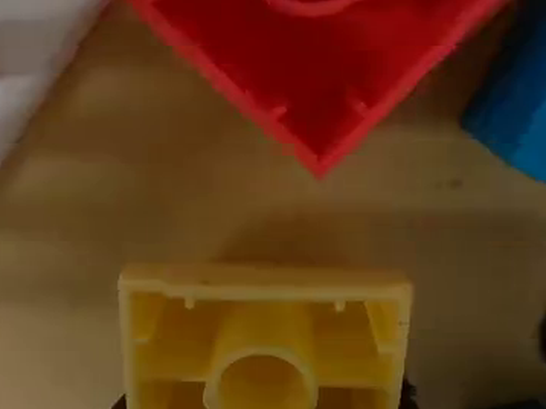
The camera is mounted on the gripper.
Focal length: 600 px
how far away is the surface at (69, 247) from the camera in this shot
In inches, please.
3.6 inches, roughly.

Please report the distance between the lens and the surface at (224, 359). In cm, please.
Around 7.2 centimetres.

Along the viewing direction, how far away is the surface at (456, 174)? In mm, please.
About 86 millimetres.

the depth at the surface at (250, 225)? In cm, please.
About 8.9 centimetres.

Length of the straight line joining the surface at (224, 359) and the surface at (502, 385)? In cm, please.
That's roughly 5.1 centimetres.

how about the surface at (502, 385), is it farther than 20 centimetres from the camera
No.

